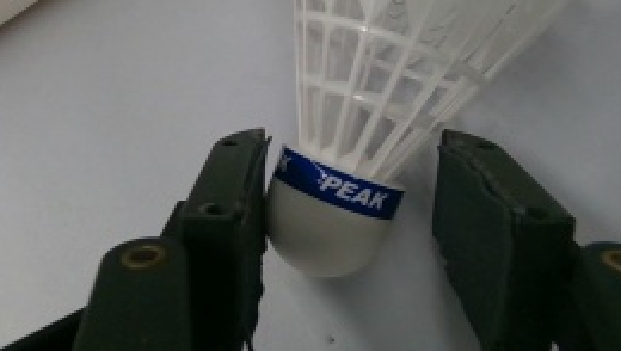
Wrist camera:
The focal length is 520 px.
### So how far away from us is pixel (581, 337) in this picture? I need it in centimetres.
I'd say 6.5 centimetres.

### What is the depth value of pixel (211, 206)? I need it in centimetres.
Depth: 7.2 centimetres.

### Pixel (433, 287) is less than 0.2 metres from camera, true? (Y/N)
Y.

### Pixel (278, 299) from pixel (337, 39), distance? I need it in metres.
Somewhere around 0.065 metres.

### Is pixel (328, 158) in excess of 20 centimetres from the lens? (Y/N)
N.

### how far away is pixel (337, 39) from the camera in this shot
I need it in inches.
Approximately 2.9 inches.

